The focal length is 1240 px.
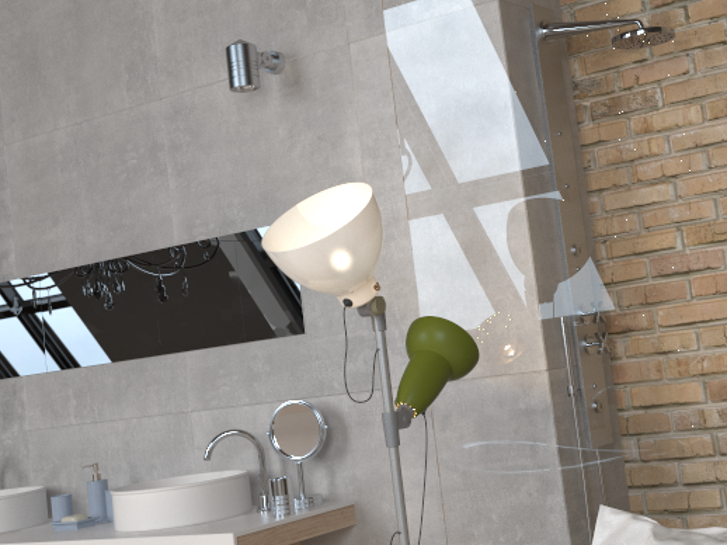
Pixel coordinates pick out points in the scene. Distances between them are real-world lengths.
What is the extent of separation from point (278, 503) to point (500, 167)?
1.41m

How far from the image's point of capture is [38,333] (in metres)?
4.97

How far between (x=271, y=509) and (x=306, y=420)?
0.32m

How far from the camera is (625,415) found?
281 cm

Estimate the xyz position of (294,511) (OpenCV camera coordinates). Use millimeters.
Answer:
(-207, 726, 3884)

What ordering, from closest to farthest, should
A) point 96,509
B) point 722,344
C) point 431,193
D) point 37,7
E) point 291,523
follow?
point 722,344, point 431,193, point 291,523, point 96,509, point 37,7

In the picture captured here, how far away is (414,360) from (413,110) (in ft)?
2.23

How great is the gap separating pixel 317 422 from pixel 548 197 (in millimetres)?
1419

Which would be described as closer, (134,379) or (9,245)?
(134,379)

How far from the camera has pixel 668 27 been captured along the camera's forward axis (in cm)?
273

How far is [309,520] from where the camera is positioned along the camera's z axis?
3891 mm

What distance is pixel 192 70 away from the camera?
14.7ft

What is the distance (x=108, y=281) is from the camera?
474 cm

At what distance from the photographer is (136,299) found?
4.65 metres

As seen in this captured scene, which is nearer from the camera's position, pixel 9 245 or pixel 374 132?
pixel 374 132

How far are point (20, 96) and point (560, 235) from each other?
113 inches

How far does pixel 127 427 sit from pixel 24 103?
1.36 metres

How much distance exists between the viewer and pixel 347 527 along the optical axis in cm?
409

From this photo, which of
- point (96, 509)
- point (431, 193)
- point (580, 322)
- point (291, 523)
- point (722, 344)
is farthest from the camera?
point (96, 509)

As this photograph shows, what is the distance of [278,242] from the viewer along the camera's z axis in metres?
2.75

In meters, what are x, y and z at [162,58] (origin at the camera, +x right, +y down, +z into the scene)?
(-0.73, -0.78, 4.58)

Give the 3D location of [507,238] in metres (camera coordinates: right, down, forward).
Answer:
(0.35, -0.08, 2.99)
